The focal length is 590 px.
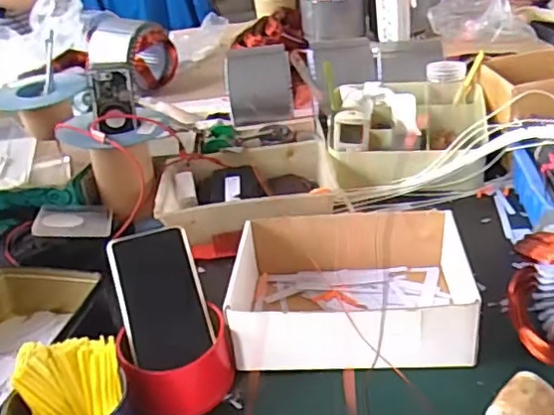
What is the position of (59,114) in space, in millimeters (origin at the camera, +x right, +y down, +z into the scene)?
(-381, -163, 1055)

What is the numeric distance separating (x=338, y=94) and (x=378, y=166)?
0.510 ft

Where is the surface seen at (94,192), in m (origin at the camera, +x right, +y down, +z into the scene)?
(-0.280, -0.024, 0.926)

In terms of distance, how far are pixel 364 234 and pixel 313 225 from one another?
0.064m

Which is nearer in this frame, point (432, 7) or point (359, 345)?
point (359, 345)

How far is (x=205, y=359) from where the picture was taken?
0.565 meters

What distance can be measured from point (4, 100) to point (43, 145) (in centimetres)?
10.9

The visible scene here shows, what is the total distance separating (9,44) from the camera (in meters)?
1.525

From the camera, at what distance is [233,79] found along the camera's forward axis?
3.434 ft

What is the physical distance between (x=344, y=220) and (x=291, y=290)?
107 mm

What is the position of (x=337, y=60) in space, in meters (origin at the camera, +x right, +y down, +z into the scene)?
(0.103, -0.251, 1.003)

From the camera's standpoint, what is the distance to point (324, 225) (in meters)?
0.731

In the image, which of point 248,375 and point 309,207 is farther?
point 309,207

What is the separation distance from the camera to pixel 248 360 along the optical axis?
1.920ft

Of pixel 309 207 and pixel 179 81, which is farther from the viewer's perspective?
pixel 179 81

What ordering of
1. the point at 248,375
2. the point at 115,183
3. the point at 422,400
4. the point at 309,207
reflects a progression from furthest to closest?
the point at 115,183 → the point at 309,207 → the point at 248,375 → the point at 422,400

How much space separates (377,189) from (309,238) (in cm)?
20.0

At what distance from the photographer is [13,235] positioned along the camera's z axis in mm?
829

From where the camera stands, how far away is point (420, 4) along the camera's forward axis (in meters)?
1.502

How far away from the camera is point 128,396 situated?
513 millimetres

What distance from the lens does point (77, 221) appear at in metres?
0.848

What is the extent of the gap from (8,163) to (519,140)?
739 millimetres

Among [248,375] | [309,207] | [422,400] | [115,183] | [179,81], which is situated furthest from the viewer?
[179,81]
